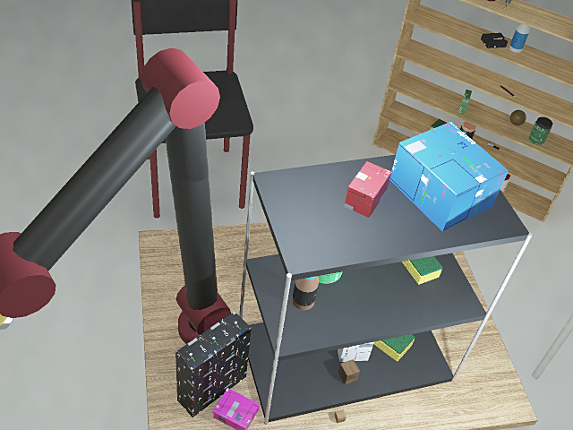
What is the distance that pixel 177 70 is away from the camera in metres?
1.149

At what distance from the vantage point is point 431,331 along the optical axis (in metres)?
1.818

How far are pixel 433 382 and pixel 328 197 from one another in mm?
638

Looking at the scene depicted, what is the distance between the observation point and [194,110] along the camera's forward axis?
117.3 centimetres

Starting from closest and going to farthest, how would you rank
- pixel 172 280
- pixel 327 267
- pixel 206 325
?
pixel 327 267
pixel 206 325
pixel 172 280

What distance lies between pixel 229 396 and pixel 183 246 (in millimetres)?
390

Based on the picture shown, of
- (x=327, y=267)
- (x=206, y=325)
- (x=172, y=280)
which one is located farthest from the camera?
(x=172, y=280)

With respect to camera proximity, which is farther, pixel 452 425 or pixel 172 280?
pixel 172 280

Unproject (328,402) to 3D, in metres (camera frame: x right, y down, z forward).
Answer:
(0.098, 0.443, 1.652)

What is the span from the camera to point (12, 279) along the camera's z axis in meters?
1.076

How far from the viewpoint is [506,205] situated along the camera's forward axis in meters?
1.386

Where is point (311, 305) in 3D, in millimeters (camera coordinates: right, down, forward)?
(53, 194, 1495)

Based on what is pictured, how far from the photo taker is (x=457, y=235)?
1.319m

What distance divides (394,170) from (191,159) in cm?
40.1

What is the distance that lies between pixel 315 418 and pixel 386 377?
0.207 metres

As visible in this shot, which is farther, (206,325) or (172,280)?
(172,280)

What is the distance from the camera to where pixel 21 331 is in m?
2.612

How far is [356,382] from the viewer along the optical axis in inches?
66.79

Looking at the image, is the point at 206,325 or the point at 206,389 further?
the point at 206,325

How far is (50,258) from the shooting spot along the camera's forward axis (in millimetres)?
1127

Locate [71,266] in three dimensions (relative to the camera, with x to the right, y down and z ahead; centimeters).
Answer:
(-87.4, 20.9, 283.8)

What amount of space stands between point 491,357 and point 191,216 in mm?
901

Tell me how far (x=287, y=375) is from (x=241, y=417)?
0.163m
